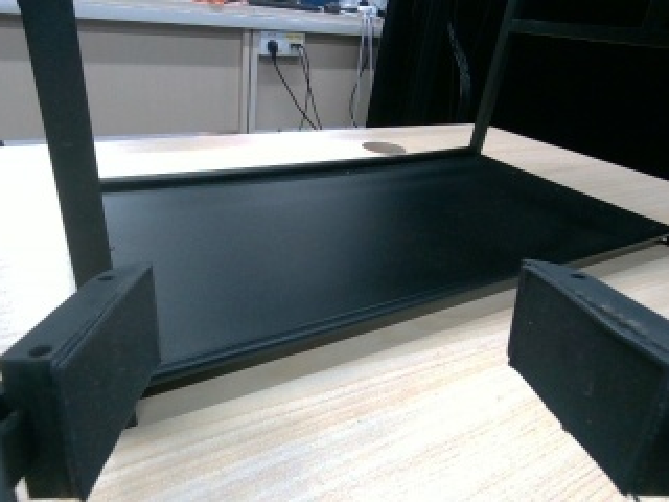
Question: Point (126, 130) is how far from the camera? In centimetres, please. Digits only.
Answer: 130.7

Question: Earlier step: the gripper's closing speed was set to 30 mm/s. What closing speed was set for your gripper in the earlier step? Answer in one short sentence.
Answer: The closing speed was set to 30 mm/s.

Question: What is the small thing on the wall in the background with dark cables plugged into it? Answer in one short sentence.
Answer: It is a power outlet.

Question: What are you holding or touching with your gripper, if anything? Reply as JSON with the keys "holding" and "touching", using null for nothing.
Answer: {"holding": null, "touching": null}

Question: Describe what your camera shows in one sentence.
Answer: An open gripper faces an empty black metal rack standing on a light wood-grain table, with a counter and some plugged-in cables in the background.

Question: distance from point (440, 266) to the rack post at (70, 134)? In centimetres, please. Digits only.
Answer: 17.8

Question: Which one's further back, point (435, 109) or point (243, 216)?
Answer: point (435, 109)

Question: What distance is the rack post at (70, 134) from the camera at? In centimetres, please. Digits only.
Answer: 9.8

